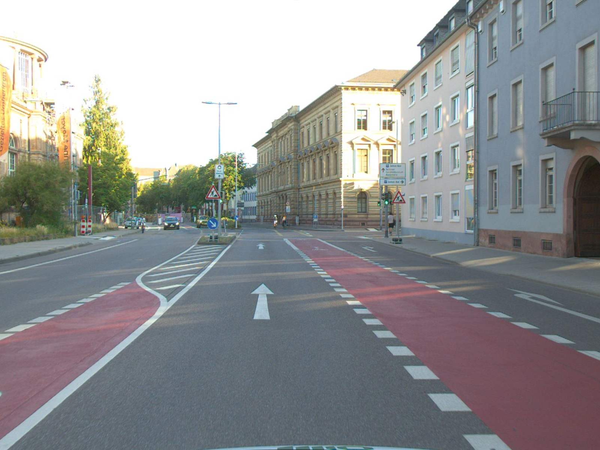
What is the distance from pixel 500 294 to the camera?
12266mm

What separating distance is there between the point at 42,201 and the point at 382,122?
143ft

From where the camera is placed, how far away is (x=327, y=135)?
78725mm

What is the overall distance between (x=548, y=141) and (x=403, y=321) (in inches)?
592

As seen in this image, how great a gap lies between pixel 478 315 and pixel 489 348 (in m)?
2.51

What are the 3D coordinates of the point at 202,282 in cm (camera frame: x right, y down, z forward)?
(-217, 121, 1350)

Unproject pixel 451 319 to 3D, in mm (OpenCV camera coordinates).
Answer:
(2260, 1341, 9051)

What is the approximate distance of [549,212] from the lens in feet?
76.6

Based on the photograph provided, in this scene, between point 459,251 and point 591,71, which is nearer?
point 591,71

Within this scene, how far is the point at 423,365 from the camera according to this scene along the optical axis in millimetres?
6300

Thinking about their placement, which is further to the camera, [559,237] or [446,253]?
[446,253]

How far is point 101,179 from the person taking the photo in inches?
2394

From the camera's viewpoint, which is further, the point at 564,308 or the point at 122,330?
the point at 564,308

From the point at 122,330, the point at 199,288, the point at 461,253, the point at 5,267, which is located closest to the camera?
the point at 122,330

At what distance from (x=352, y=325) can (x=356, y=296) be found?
3.11 meters

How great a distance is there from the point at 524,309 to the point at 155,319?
240 inches

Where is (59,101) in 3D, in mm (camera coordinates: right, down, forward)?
(-18605, -9092, 46492)

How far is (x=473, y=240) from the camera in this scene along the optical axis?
105 feet

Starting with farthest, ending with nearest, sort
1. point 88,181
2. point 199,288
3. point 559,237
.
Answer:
point 88,181, point 559,237, point 199,288

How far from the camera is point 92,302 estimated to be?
34.5ft

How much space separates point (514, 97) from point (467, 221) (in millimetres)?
8288

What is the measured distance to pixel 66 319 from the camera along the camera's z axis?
8.77 m

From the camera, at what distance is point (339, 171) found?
243ft
